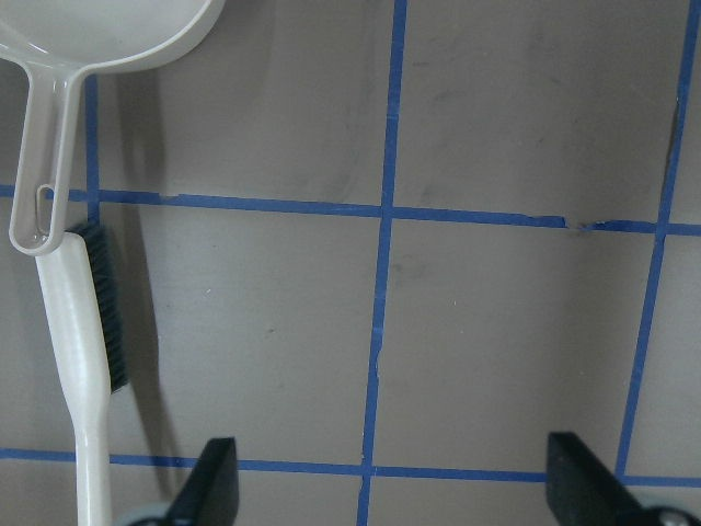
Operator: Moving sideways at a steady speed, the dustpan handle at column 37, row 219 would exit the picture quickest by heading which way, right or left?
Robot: left
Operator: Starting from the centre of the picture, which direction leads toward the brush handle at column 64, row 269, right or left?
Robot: left
